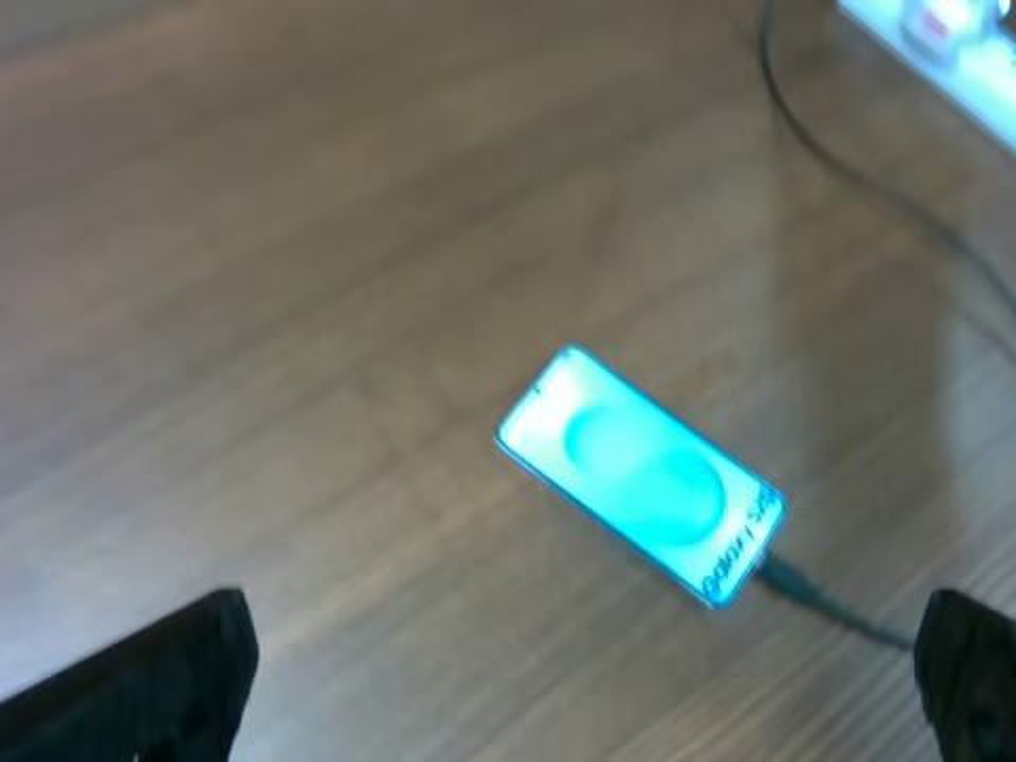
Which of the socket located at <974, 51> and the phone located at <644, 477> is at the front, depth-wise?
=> The phone.
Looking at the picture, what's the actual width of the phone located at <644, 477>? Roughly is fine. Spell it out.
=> Seven centimetres.
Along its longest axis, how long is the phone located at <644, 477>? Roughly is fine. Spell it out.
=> Fifteen centimetres.
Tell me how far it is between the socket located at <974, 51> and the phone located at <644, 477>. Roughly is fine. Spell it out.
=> Thirty-nine centimetres.
